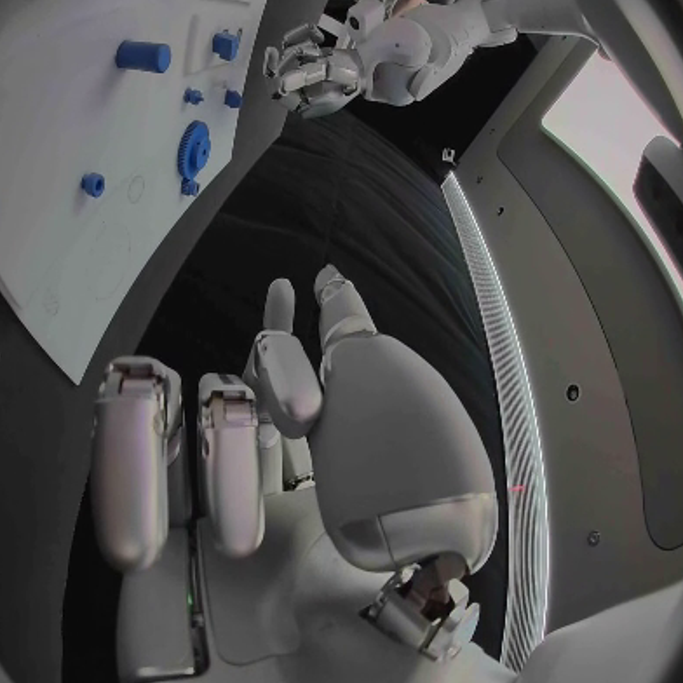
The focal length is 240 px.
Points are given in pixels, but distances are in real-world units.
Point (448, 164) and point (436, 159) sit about 19.2 cm from each other.
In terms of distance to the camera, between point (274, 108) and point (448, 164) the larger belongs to point (448, 164).
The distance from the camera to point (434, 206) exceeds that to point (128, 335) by 195.2 cm.
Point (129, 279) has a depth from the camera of 19.2 cm.
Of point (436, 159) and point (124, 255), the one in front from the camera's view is point (124, 255).
